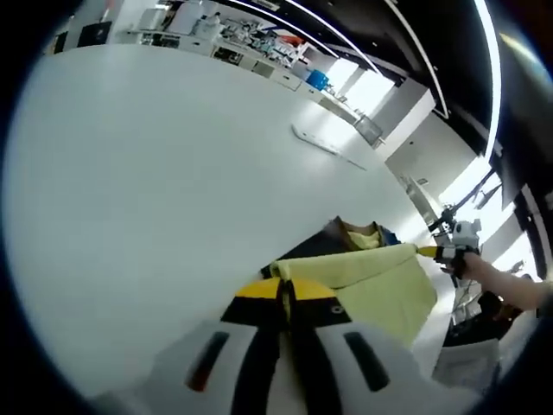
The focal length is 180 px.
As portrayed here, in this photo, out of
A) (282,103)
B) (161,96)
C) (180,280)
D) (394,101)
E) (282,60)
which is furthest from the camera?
(282,60)

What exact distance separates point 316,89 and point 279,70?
59.5 centimetres

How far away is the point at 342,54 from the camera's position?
517.6 cm

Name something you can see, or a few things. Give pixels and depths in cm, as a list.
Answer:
- pale yellow garment (380, 290): 18.8 cm
- white table (155, 173): 14.4 cm

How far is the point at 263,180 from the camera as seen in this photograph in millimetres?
225

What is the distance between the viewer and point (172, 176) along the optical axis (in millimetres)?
154

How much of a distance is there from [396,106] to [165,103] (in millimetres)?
4816

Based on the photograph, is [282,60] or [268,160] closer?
[268,160]

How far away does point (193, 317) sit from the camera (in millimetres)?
93

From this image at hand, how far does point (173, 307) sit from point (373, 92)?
6434 millimetres

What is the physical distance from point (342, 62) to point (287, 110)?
7.365 m

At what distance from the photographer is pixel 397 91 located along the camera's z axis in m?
3.299

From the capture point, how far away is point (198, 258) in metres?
0.124

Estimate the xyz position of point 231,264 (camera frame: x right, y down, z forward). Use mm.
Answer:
(-42, 50, 135)

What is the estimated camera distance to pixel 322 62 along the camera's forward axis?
5.903 m

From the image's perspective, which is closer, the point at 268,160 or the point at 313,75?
the point at 268,160

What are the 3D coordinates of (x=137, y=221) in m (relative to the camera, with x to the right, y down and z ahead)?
(-0.116, 0.016, 0.109)

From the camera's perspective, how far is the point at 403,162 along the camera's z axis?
4268 mm
